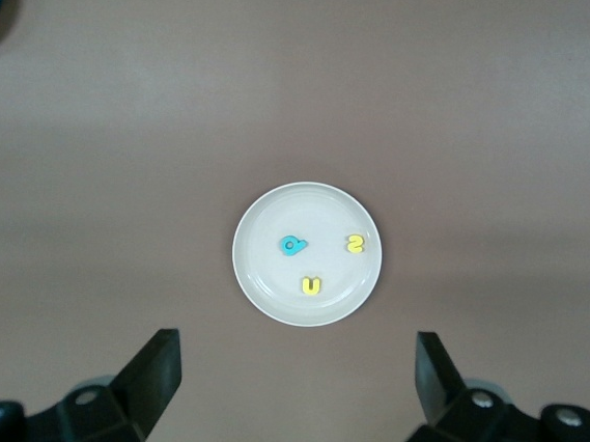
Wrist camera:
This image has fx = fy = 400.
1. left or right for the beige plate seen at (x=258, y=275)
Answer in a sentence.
Relative to the gripper, the beige plate seen at (x=258, y=275) is on the left.
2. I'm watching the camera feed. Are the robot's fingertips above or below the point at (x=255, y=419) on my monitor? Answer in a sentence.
In the picture, the robot's fingertips are above the point at (x=255, y=419).
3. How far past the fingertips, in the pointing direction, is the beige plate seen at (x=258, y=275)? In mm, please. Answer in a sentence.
The approach-axis offset between the TCP and the beige plate seen at (x=258, y=275) is 381 mm.
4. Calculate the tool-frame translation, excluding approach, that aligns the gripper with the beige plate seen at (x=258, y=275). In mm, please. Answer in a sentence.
To center the beige plate seen at (x=258, y=275) on the tool axis, the gripper moves 81 mm left and 96 mm down.
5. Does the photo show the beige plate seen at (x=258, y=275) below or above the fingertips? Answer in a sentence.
In the photo, the beige plate seen at (x=258, y=275) is above the fingertips.
